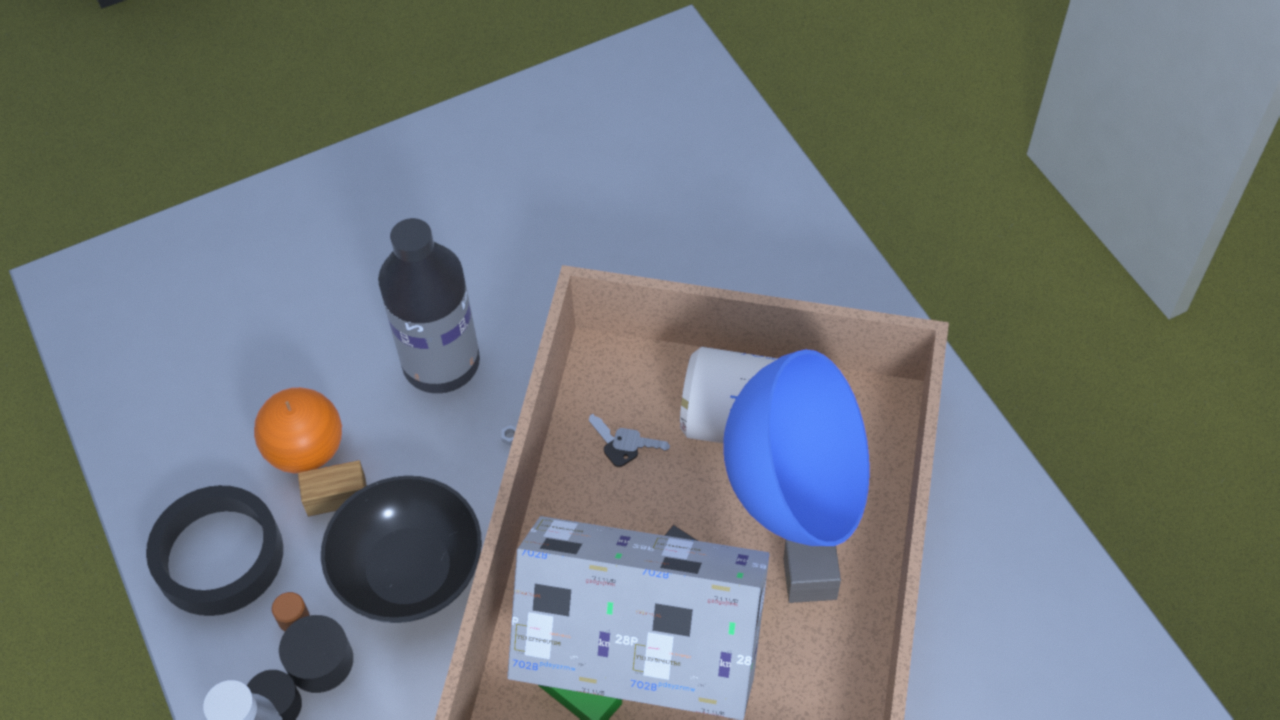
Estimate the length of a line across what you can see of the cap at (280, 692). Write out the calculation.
Real size ~ 3.9 cm
Edges: (258, 673), (300, 710)
Size in the image = sqrt((300 - 258)**2 + (710 - 673)**2) = 56 px
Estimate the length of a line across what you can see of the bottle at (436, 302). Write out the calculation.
Real size ~ 6.1 cm
Edges: (387, 315), (467, 295)
Size in the image = sqrt((467 - 387)**2 + (315 - 295)**2) = 82 px
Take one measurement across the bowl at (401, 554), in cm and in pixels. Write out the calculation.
Real size ~ 11.0 cm
Edges: (401, 476), (401, 622)
Size in the image = 622 - 476 = 146 px
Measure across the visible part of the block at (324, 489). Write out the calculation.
Real size ~ 4.9 cm
Edges: (301, 495), (365, 481)
Size in the image = sqrt((365 - 301)**2 + (495 - 481)**2) = 66 px
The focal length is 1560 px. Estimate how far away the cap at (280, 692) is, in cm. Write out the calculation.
Depth = focal length * real size / size in the image = 1560 * 3.9 / 56 = 108.6 cm
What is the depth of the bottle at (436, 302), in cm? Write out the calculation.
Depth = focal length * real size / size in the image = 1560 * 6.1 / 82 = 116.0 cm
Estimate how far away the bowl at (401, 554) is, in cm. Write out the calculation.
Depth = focal length * real size / size in the image = 1560 * 11.0 / 146 = 117.5 cm
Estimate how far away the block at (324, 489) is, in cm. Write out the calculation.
Depth = focal length * real size / size in the image = 1560 * 4.9 / 66 = 115.8 cm
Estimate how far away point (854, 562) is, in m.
1.153
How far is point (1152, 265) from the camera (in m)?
2.346
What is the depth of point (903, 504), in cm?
117.8
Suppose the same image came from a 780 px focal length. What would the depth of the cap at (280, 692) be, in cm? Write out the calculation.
Depth = focal length * real size / size in the image = 780 * 3.9 / 56 = 54.3 cm
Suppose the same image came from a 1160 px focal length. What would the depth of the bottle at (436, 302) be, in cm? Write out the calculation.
Depth = focal length * real size / size in the image = 1160 * 6.1 / 82 = 86.3 cm
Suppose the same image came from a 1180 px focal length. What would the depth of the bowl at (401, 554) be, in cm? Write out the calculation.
Depth = focal length * real size / size in the image = 1180 * 11.0 / 146 = 88.9 cm
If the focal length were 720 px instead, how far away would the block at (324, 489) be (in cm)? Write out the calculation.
Depth = focal length * real size / size in the image = 720 * 4.9 / 66 = 53.5 cm
